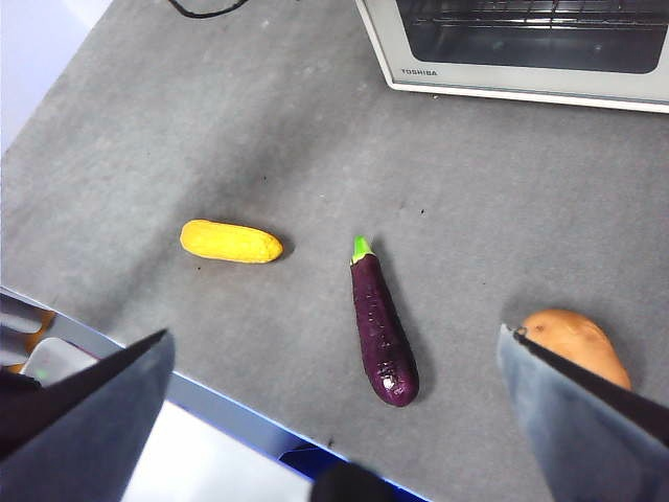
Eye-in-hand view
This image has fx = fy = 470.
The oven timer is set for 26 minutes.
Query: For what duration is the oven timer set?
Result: The oven timer is set for 26 minutes.
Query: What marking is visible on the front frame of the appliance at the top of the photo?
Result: The brand name "TOSHIBA" is printed on the frame.
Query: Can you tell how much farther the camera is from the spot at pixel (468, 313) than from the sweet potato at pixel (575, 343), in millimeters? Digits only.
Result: 91
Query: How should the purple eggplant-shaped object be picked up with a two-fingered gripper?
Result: Grip gently across its narrow width.
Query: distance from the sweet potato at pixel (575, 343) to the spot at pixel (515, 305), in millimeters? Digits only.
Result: 83
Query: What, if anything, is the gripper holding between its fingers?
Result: The gripper is not holding anything between its fingers.
